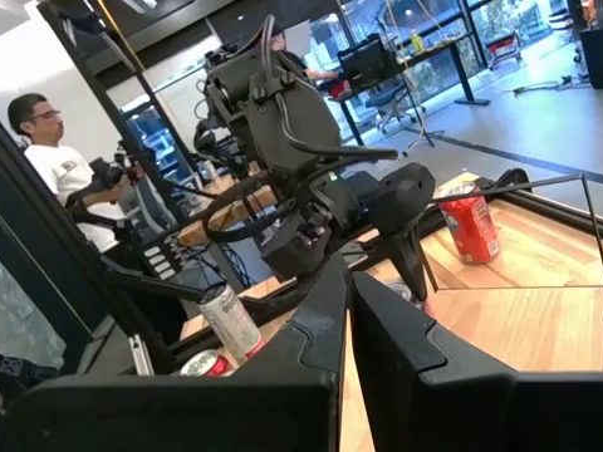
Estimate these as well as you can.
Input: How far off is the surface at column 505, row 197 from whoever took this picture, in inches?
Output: 25.6 in.
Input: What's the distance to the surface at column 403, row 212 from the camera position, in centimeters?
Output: 32.6 cm.
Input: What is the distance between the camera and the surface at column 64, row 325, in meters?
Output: 2.686 m.
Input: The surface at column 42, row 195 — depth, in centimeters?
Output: 66.2 cm.
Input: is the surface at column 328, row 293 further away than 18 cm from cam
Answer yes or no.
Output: No.
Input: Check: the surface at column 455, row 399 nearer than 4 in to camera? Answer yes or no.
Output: Yes.
